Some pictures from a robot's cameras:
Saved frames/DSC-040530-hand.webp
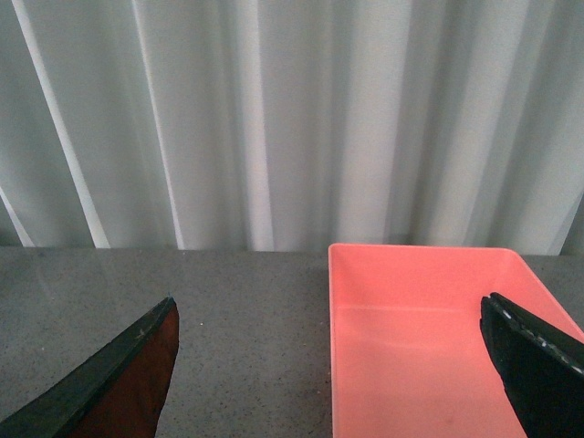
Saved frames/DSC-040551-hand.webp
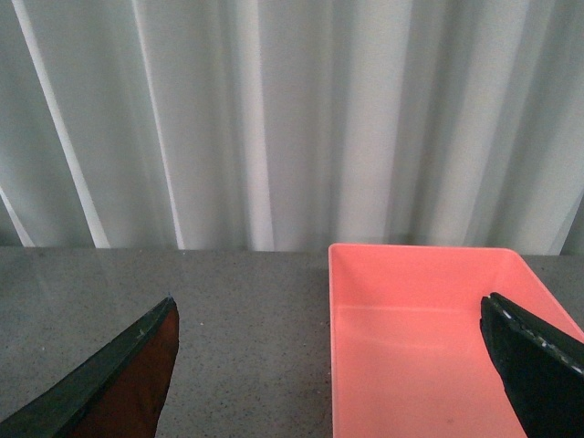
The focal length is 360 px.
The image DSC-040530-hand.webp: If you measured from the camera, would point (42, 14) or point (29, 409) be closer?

point (29, 409)

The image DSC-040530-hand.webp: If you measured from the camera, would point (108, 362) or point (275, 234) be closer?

point (108, 362)

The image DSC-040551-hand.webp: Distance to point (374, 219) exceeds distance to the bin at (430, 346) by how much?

171 millimeters

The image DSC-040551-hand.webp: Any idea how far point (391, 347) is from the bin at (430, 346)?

49 millimeters

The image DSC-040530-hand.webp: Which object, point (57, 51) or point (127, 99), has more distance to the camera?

point (127, 99)

